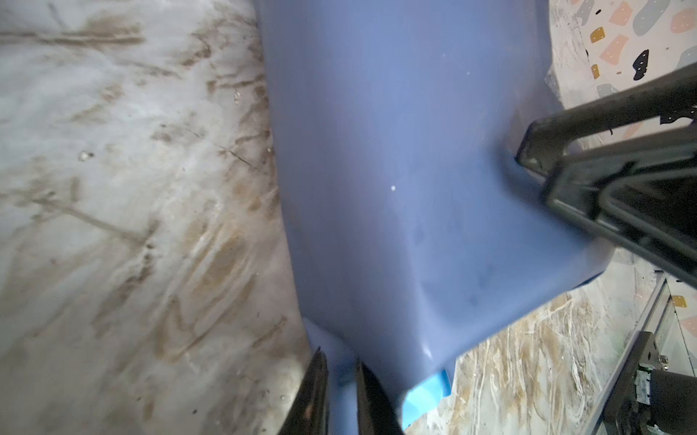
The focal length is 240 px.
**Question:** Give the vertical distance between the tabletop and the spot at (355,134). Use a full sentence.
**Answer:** Measured up from the tabletop, the spot at (355,134) is at 7.2 cm.

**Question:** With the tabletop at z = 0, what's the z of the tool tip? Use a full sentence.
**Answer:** The fingertips are 3.1 cm off the tabletop.

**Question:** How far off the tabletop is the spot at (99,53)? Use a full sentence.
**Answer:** Relative to the tabletop, the height of the spot at (99,53) is 0.0 cm.

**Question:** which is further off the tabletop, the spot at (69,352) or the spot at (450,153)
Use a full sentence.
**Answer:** Of the spot at (69,352) and the spot at (450,153), the spot at (450,153) is higher.

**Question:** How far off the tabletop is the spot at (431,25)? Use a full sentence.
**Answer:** Relative to the tabletop, the height of the spot at (431,25) is 7.8 cm.

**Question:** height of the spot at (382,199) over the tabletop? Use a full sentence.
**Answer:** Measured up from the tabletop, the spot at (382,199) is at 7.5 cm.

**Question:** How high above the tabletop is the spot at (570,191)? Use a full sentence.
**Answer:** Measured up from the tabletop, the spot at (570,191) is at 9.1 cm.

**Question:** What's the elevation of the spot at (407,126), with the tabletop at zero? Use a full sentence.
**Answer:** Relative to the tabletop, the height of the spot at (407,126) is 7.7 cm.

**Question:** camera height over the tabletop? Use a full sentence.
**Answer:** The lens's height over the tabletop is 12.0 cm.

